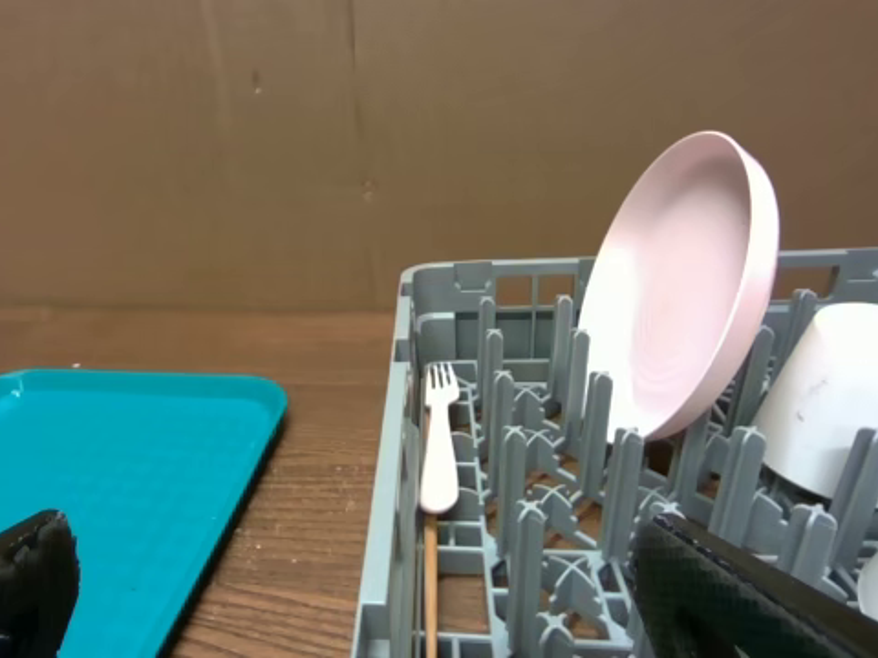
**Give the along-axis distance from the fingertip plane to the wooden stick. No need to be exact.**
0.18 m

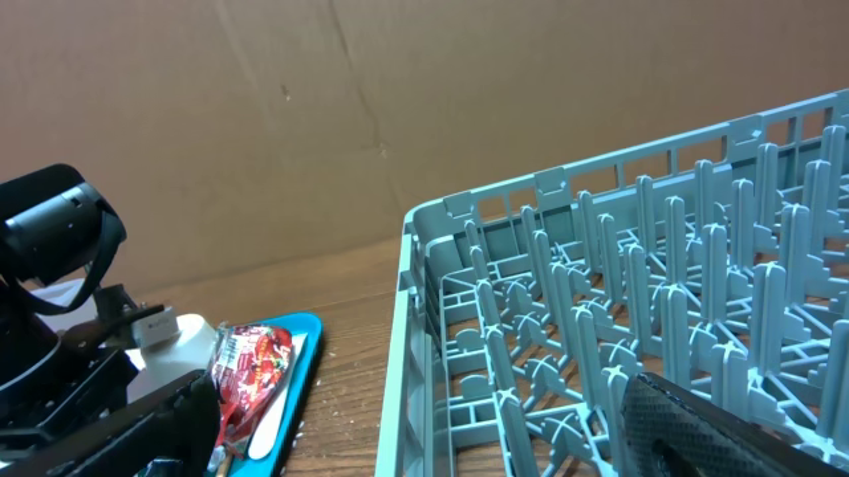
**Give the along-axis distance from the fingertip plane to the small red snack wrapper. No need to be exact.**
0.24 m

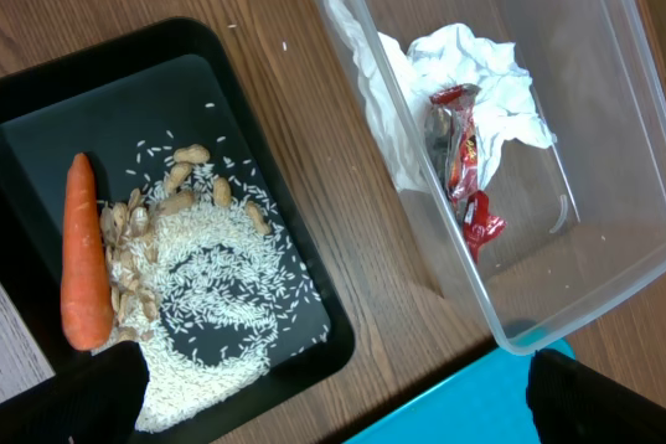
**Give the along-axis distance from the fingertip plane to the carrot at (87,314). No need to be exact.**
0.14 m

